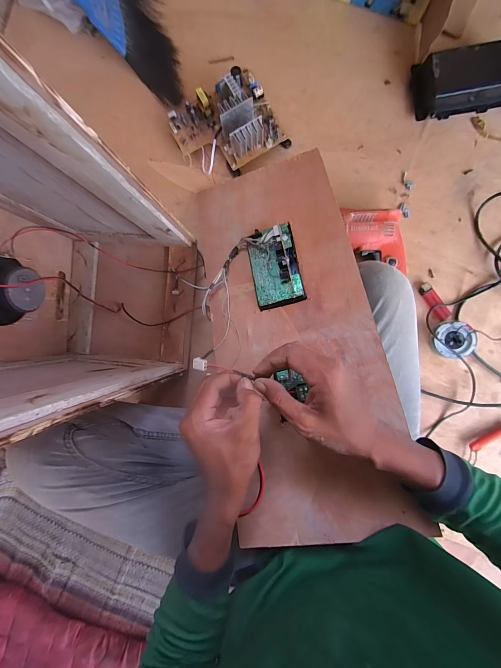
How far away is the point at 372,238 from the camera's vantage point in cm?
51.6

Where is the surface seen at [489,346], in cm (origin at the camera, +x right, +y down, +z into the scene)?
(46.3, 2.5, 54.8)

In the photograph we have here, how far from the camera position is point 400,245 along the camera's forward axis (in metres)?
0.52

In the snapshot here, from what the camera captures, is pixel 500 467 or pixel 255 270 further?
pixel 500 467

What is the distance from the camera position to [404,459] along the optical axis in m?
0.29

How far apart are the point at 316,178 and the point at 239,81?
250 mm

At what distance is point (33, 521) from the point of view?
0.63m

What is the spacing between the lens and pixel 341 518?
358mm

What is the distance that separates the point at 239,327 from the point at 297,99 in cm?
47.4

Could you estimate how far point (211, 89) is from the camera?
1.862ft

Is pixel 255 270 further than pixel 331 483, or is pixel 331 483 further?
pixel 255 270

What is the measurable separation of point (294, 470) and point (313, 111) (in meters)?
0.65

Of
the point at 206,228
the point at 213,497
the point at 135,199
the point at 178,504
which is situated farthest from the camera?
the point at 206,228

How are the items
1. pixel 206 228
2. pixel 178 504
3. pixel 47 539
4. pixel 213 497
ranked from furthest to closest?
pixel 47 539 → pixel 206 228 → pixel 178 504 → pixel 213 497

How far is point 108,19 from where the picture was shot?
1.768ft

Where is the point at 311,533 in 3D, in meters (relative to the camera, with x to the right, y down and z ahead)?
(0.078, 0.257, 0.364)

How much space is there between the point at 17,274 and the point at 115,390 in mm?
253

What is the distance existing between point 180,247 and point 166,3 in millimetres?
497

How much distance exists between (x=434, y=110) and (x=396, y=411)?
55.4 centimetres

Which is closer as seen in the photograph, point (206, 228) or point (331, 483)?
point (331, 483)

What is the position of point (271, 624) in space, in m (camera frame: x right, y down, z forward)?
(0.021, 0.291, 0.284)

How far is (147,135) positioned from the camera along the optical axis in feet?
1.95

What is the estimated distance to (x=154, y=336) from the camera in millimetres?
584
